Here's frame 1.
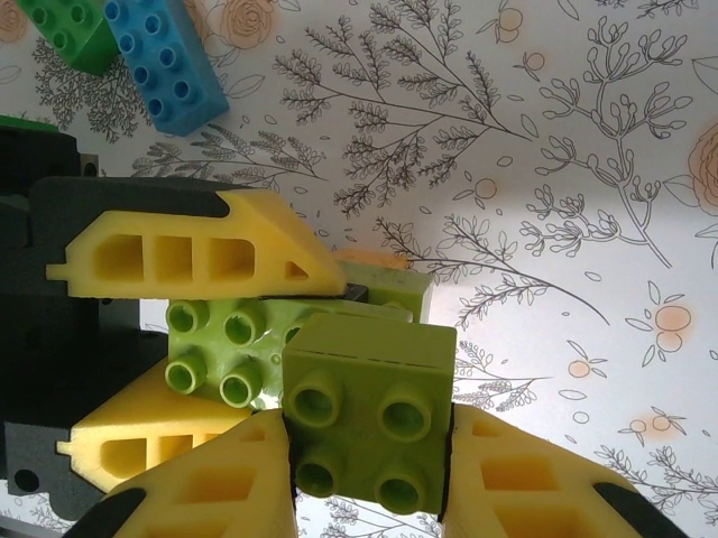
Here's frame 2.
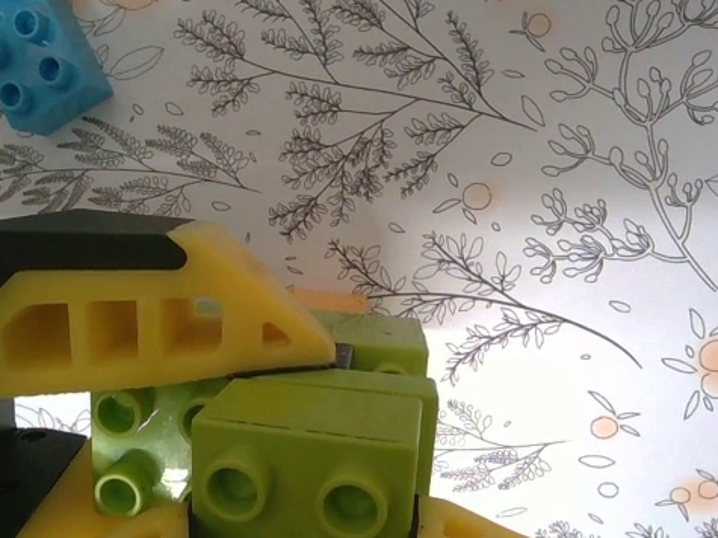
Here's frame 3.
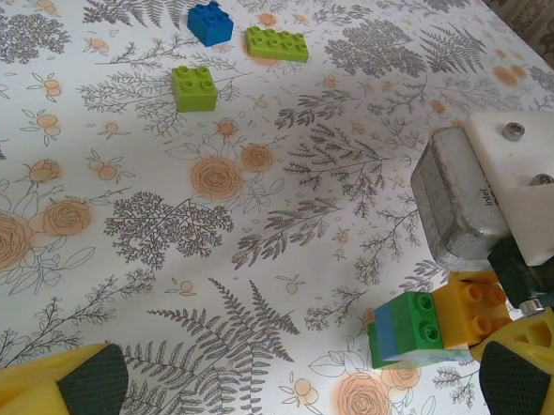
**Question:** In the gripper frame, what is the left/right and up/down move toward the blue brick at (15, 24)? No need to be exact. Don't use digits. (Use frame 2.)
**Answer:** left nine centimetres and up eight centimetres

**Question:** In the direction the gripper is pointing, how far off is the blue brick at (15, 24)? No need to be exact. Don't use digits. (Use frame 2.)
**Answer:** fourteen centimetres

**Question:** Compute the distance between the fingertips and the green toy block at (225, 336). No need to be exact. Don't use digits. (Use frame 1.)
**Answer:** four centimetres

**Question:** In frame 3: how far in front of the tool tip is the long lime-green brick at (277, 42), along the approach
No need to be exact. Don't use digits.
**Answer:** thirty-five centimetres

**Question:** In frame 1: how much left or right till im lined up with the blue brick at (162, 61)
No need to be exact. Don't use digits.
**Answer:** left nine centimetres

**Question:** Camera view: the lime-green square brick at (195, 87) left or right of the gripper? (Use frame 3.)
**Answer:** left

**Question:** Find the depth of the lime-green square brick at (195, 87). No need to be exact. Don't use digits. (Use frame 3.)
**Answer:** thirty centimetres

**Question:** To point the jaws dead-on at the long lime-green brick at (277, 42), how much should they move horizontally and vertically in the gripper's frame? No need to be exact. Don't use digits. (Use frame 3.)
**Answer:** left two centimetres and up eight centimetres

